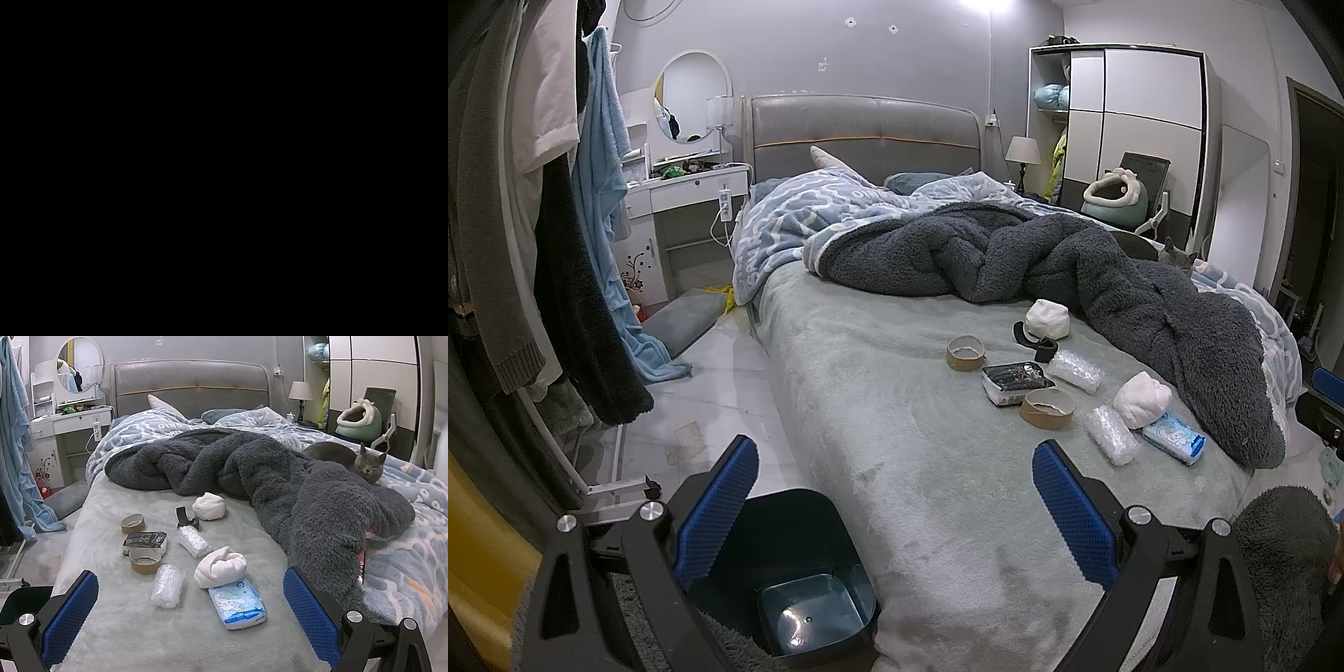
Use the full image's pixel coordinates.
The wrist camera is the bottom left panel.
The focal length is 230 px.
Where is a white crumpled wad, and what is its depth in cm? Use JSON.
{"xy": [221, 565], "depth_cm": 28.5}
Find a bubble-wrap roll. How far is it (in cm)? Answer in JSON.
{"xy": [168, 585], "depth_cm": 28.6}
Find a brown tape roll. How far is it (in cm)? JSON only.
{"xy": [147, 560], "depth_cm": 35.1}
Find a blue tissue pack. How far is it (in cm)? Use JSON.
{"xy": [237, 602], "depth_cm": 26.0}
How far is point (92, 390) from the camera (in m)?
1.722
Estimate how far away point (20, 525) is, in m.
1.082
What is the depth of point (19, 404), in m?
0.839
